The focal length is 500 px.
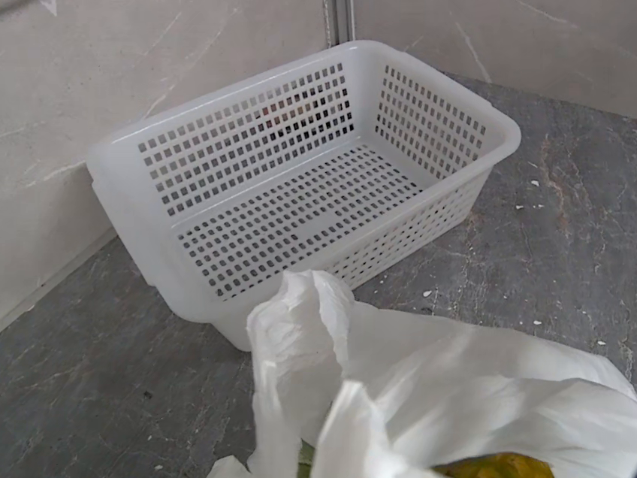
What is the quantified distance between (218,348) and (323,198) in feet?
0.682

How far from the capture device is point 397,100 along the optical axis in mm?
581

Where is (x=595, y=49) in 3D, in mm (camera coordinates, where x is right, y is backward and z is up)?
(384, -678, 243)

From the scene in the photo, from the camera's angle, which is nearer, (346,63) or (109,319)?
(109,319)

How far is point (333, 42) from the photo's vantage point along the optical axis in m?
0.860

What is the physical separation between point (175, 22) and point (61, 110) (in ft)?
0.538

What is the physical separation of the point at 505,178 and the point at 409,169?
0.386ft

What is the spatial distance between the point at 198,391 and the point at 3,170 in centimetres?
26.4

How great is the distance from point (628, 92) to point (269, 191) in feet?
1.697

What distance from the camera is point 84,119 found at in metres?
0.553

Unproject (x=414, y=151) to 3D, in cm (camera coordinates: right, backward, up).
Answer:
(11.3, -57.8, 9.3)

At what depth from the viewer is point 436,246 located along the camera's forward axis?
0.522m

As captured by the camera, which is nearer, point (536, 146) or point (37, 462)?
point (37, 462)

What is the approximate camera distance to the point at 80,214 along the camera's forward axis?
575mm

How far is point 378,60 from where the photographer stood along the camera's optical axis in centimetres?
59.4

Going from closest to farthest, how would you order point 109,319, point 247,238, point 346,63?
point 109,319 < point 247,238 < point 346,63

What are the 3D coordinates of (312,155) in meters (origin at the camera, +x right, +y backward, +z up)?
(-0.003, -0.636, 0.095)

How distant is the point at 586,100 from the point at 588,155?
0.158m

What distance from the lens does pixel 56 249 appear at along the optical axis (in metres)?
0.562

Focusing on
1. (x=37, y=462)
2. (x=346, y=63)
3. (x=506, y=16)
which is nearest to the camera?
(x=37, y=462)

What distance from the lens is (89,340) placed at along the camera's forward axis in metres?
0.486

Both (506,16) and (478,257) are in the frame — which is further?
(506,16)

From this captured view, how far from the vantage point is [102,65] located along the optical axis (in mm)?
555
